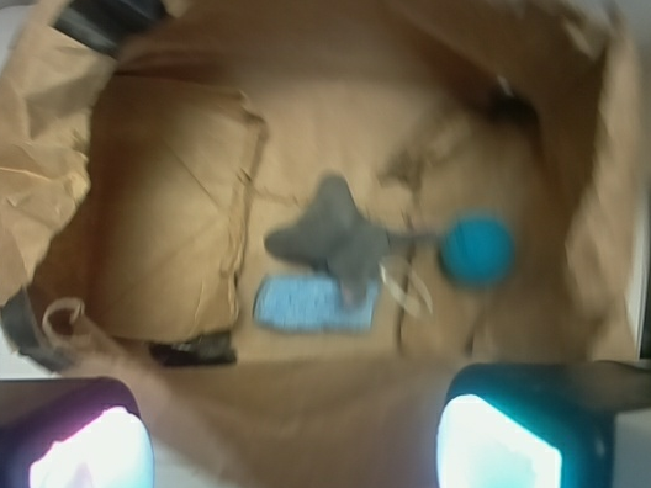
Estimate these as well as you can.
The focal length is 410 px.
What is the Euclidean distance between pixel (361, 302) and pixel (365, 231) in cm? ~3.8 cm
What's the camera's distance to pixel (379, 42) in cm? About 23.7 cm from the camera.
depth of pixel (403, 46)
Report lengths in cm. The camera is 23.8 cm from pixel (403, 46).
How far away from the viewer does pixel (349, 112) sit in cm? Close to 25.2 cm.
